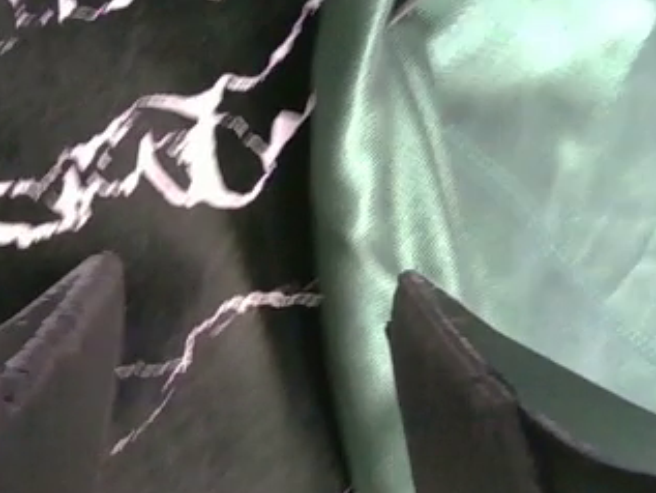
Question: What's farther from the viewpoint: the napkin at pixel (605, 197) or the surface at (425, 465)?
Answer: The napkin at pixel (605, 197)

